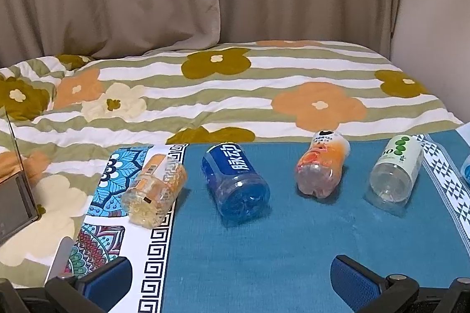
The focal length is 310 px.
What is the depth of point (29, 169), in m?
0.81
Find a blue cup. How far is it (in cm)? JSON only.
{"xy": [235, 181], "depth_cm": 35.0}
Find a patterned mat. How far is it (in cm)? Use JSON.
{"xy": [121, 229], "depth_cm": 38.7}
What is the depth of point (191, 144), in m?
0.51
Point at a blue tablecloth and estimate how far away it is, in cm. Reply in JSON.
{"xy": [258, 275], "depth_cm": 33.2}
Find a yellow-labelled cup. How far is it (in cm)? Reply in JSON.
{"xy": [154, 192], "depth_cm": 35.9}
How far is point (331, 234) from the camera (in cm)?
36.3
